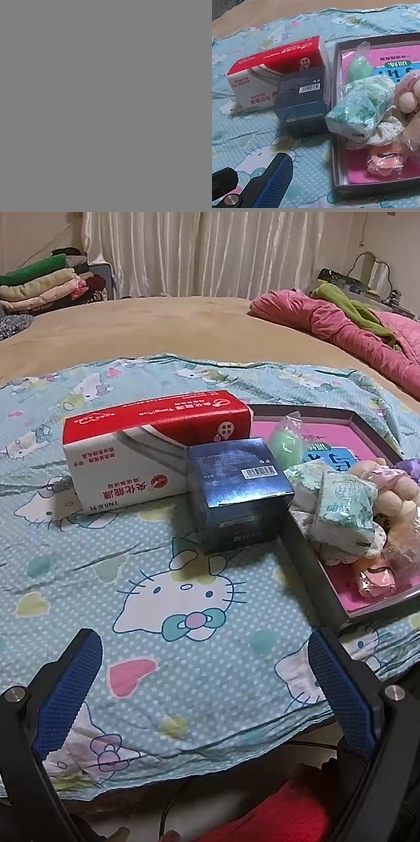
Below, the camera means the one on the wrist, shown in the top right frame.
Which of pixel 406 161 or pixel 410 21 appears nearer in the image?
pixel 406 161

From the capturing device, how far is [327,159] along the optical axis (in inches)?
10.85

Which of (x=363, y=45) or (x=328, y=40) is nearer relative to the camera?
(x=363, y=45)

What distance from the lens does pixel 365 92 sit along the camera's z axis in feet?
0.752

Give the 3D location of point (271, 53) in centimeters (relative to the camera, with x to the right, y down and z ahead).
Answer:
(-8.0, -8.6, 35.8)

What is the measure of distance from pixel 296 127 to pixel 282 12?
2.078 feet

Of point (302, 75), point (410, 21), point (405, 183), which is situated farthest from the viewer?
point (410, 21)

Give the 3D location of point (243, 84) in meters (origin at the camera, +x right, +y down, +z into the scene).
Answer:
(-0.129, -0.032, 0.355)

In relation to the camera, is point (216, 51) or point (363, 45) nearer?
point (363, 45)

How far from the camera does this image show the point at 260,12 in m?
0.877

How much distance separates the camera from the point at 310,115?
0.285 metres

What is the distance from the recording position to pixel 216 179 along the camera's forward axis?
14.0 cm

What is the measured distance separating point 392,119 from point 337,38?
13.05 inches

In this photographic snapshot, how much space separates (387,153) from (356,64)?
0.529 feet

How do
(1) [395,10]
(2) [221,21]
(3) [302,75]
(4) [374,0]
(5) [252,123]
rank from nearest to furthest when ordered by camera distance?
(3) [302,75] < (5) [252,123] < (1) [395,10] < (4) [374,0] < (2) [221,21]

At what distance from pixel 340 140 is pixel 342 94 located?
0.338 feet

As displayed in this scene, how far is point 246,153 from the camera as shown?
32.2 cm

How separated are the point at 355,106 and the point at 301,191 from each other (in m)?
0.123

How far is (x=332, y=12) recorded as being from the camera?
2.113ft

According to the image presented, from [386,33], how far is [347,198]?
0.402m

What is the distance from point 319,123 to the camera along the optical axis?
297mm

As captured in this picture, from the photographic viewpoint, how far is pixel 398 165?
8.12 inches

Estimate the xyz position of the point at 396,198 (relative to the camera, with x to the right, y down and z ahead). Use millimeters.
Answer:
(81, 103, 199)
